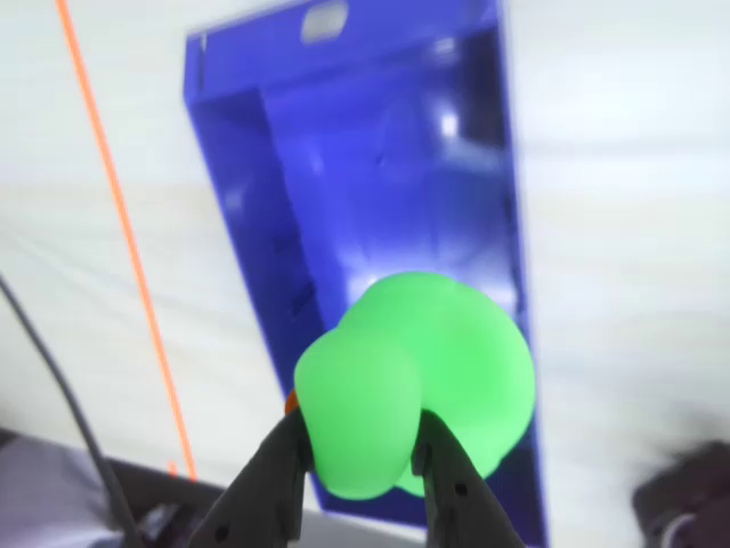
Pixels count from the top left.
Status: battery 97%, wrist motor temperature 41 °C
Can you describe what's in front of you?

I see an open blue box on a pale surface, with rounded bright green shapes at its near end by my dark gripper, and an orange line and a grey cable off to the left.

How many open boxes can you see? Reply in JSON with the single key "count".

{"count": 1}

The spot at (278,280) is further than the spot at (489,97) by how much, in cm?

3.3cm

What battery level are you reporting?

97%

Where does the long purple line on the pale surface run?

The long line is orange, not purple, and it runs down the left side of the view.

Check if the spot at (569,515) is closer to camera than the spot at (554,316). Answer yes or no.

no

